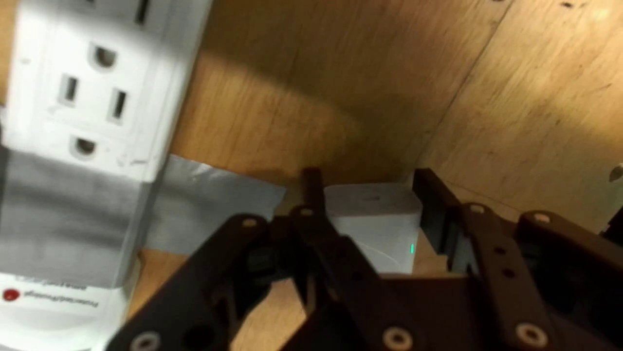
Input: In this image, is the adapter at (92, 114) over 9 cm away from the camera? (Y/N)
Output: Y
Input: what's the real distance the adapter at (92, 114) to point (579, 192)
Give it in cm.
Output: 24.8 cm
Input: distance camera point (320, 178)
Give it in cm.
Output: 15.5 cm
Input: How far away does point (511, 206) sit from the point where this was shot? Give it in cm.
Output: 20.4 cm
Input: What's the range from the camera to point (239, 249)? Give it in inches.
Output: 4.0 in
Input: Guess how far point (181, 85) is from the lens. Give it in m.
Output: 0.121 m
